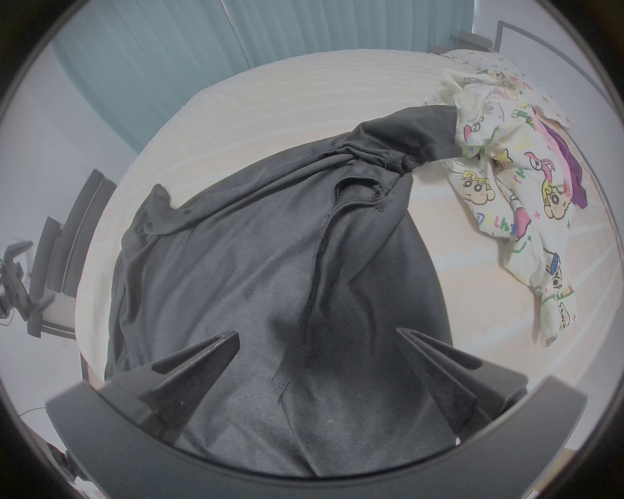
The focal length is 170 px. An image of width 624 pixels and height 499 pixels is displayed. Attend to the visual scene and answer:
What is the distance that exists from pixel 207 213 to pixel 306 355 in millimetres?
189

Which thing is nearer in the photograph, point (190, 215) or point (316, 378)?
point (316, 378)

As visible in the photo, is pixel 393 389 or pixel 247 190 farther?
pixel 247 190

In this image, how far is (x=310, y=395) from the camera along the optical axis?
0.330 ft

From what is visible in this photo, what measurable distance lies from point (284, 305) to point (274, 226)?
0.077 meters

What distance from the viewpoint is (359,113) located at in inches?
8.87

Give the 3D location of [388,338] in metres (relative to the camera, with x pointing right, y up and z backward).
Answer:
(0.056, -0.064, -0.107)

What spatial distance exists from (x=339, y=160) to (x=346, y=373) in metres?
0.201

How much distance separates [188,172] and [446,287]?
0.409 m

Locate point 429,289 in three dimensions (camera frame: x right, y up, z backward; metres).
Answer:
(0.093, -0.031, -0.114)

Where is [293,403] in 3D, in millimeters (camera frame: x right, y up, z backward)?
(-13, -116, -100)

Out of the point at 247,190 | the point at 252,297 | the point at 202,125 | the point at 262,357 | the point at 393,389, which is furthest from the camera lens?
the point at 202,125

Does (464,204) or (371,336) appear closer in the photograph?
(371,336)

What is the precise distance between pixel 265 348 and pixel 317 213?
12.8cm

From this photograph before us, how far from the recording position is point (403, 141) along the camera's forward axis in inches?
5.68

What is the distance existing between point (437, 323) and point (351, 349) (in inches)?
2.74

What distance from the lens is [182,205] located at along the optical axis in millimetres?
212

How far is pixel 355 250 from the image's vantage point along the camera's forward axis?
13.7cm

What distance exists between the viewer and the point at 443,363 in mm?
49

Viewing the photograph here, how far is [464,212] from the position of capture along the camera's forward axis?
0.135 meters

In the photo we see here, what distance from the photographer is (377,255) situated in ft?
0.430

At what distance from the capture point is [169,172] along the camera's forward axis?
0.913ft

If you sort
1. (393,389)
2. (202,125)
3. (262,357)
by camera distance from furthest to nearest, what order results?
1. (202,125)
2. (262,357)
3. (393,389)
